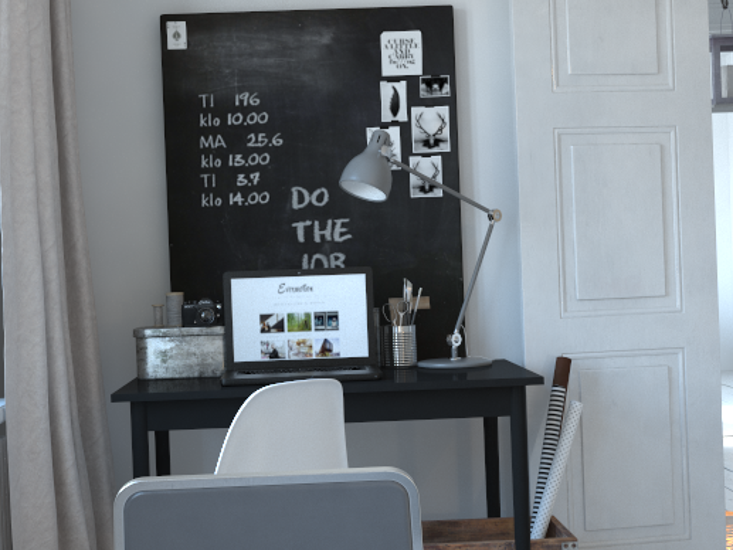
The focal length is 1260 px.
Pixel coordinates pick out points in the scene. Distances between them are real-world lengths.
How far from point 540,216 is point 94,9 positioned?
1.60 m

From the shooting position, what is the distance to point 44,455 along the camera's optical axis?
3309 mm

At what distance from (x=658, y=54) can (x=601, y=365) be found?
1020 millimetres

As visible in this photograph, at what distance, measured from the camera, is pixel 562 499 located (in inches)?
158

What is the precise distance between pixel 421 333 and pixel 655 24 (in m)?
1.25

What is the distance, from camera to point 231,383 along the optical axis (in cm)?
342

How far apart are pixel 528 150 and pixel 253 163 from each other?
2.89ft

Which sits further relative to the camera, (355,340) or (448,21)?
(448,21)

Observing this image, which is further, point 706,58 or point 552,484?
point 706,58

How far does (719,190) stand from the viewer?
37.1 feet

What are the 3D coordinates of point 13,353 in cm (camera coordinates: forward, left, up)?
(323, 91, -20)

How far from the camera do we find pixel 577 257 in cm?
403

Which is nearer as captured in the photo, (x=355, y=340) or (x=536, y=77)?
(x=355, y=340)

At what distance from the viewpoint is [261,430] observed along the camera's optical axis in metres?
2.81

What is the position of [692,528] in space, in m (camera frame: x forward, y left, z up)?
(4.11, -1.06, -0.82)

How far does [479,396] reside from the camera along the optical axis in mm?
3433

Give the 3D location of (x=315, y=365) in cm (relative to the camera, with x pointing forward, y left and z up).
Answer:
(375, 15, -27)

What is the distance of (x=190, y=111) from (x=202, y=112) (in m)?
0.04

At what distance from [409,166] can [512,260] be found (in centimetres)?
46

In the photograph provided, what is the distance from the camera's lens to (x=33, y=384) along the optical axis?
3.29 metres

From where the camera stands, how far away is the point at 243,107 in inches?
160
